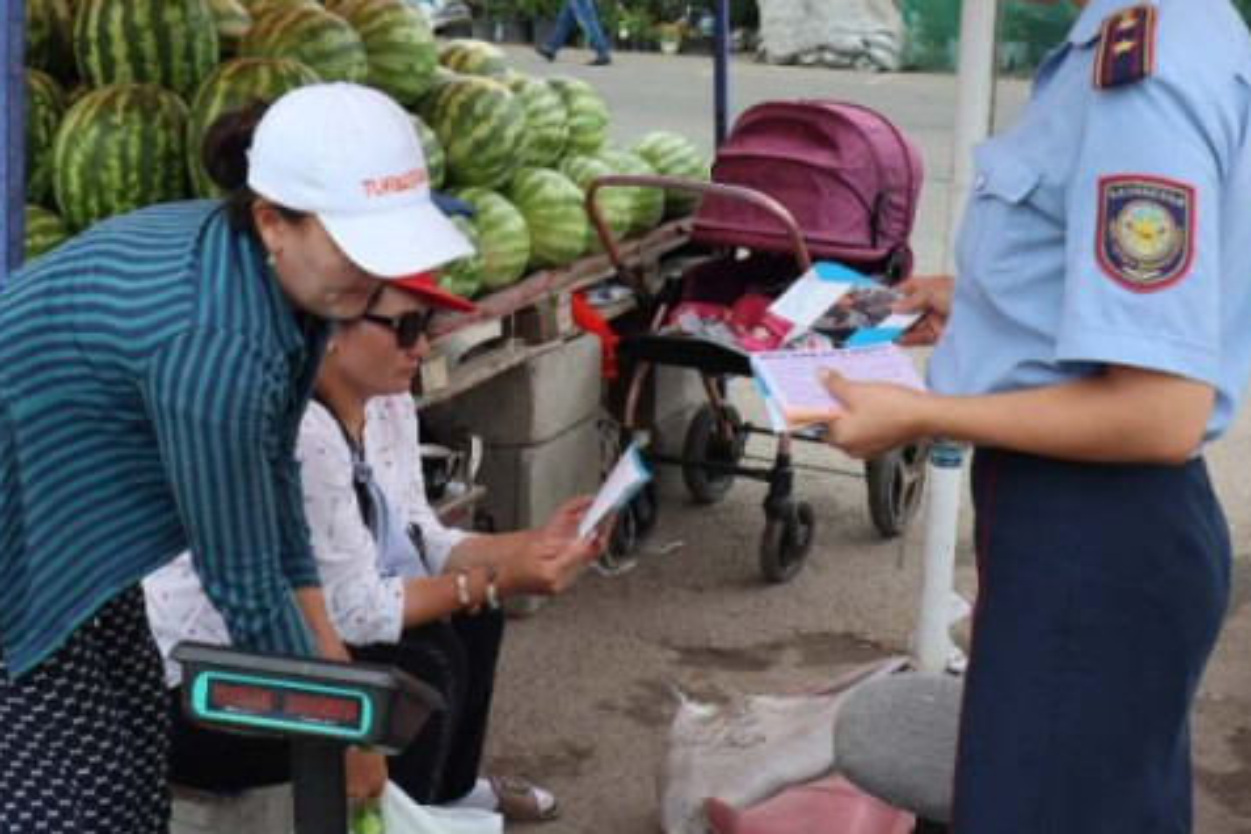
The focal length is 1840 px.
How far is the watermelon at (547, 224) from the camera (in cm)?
557.0
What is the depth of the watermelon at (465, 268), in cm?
500.0
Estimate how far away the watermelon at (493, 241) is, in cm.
523.0
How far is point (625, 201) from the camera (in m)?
6.20
